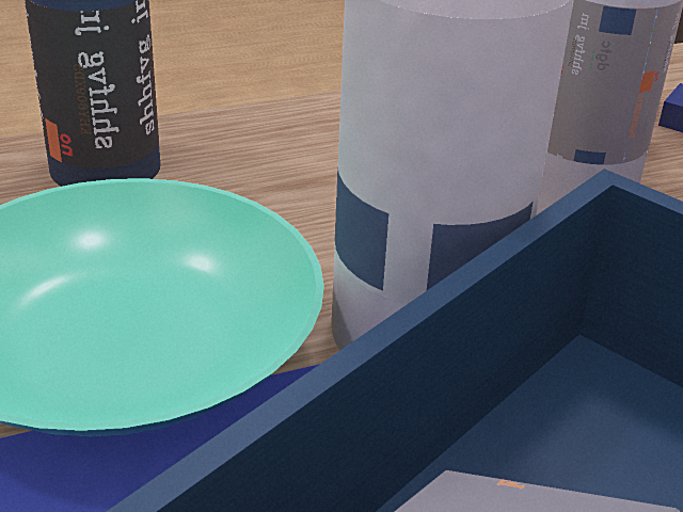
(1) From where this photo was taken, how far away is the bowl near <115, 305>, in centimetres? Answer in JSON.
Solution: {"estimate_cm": 41.9}
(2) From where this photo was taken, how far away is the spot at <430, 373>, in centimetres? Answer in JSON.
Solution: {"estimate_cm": 32.4}
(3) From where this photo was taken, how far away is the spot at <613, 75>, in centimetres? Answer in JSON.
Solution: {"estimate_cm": 43.7}
